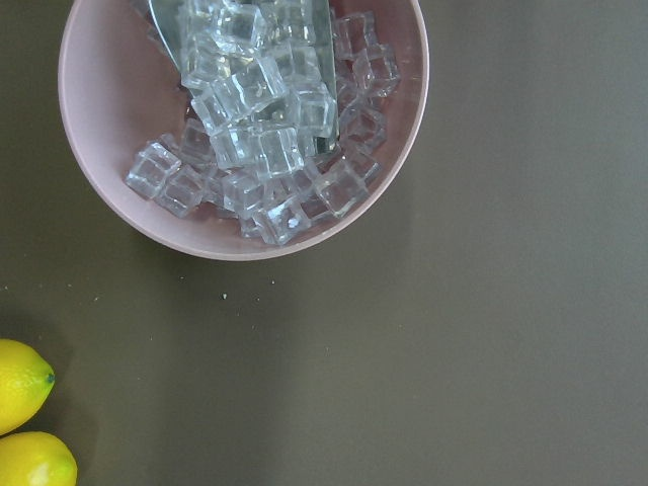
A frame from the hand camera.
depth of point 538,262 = 13 in.
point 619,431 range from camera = 13 in.
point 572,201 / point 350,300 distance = 7 in.
